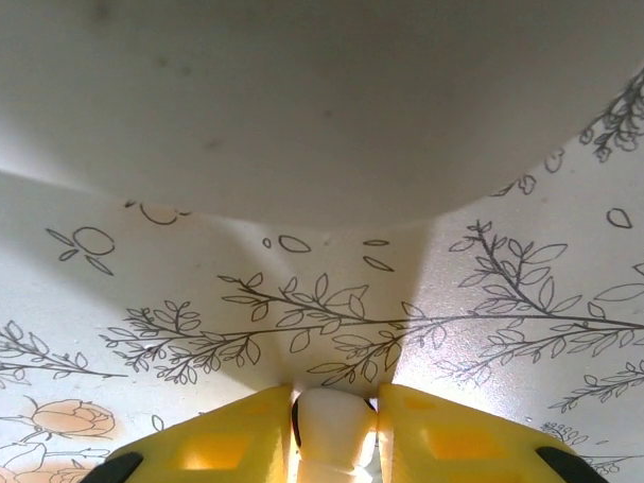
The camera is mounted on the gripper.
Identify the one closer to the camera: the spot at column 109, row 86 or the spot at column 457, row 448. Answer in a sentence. That would be the spot at column 109, row 86.
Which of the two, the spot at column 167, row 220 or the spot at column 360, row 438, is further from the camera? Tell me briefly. Probably the spot at column 360, row 438.
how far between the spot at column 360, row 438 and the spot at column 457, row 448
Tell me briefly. About 2.0 cm, straight-line.
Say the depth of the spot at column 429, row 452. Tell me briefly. About 6.2 cm from the camera.
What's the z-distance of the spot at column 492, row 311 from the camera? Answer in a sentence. It's roughly 7.5 cm from the lens.
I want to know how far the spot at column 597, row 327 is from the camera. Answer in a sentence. The depth is 7.8 cm.
